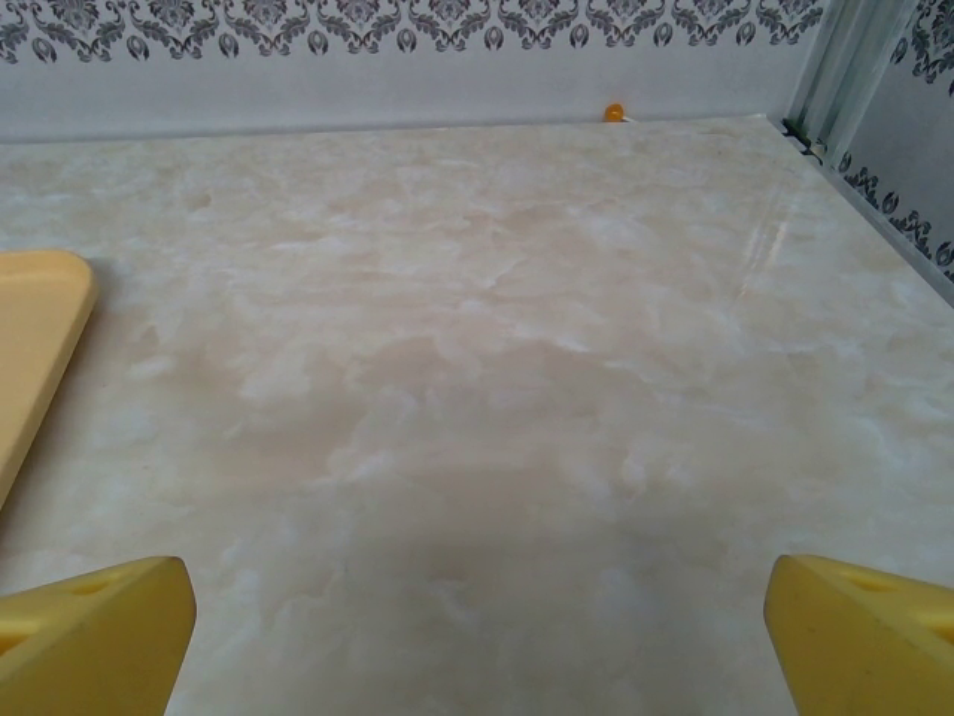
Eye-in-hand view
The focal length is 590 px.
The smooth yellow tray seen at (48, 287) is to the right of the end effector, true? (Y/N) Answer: N
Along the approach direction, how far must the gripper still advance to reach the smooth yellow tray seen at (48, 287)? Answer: The smooth yellow tray seen at (48, 287) is 19.3 centimeters ahead.
